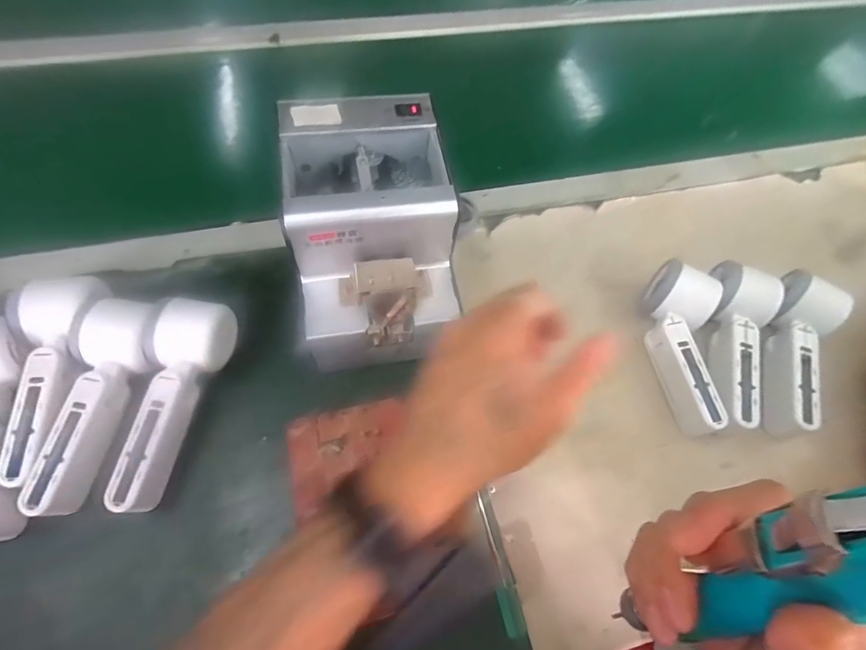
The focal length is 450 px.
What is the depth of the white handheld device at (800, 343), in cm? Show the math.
Edge pixels: (820, 277), (777, 436)
Physical size: about 15.4 cm
Size in the image = sqrt((820 - 777)^2 + (436 - 277)^2) = 165 px
Distance from the camera = focal length * physical size / size in the image = 450 * 15.4 / 165 = 42.0 cm
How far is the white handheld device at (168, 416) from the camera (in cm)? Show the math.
Edge pixels: (204, 301), (143, 512)
Physical size: about 17.4 cm
Size in the image = sqrt((204 - 143)^2 + (512 - 301)^2) = 220 px
Distance from the camera = focal length * physical size / size in the image = 450 * 17.4 / 220 = 35.6 cm
